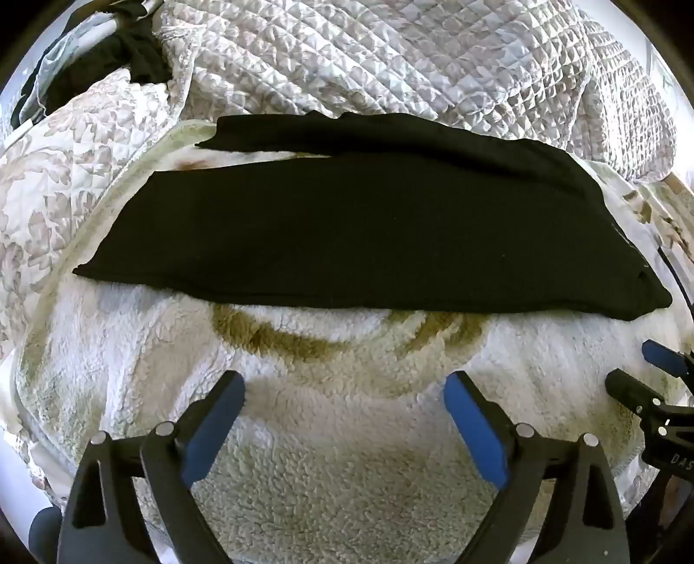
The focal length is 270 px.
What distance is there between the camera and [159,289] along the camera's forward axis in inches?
5.46

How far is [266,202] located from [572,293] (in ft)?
0.747

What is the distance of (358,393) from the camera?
110 millimetres

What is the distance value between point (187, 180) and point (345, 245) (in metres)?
0.185

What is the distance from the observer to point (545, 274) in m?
0.139

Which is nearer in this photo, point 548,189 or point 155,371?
point 155,371

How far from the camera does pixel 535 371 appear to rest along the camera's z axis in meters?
0.110

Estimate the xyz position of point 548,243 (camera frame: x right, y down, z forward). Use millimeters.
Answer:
(162, -43, 161)

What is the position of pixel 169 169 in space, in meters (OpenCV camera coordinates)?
(-0.206, -0.152, 0.240)

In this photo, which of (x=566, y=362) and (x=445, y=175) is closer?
(x=566, y=362)

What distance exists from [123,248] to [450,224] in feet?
0.806

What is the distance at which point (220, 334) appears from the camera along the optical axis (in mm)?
129

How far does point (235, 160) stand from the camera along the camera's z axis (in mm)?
257

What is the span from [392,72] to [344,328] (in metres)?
0.440

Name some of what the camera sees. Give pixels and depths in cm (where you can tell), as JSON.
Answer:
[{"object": "white fleece blanket", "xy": [330, 434], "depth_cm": 9.9}, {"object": "quilted floral bedspread", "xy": [391, 57]}]

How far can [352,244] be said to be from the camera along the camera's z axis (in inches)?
6.25

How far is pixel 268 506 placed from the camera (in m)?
0.079
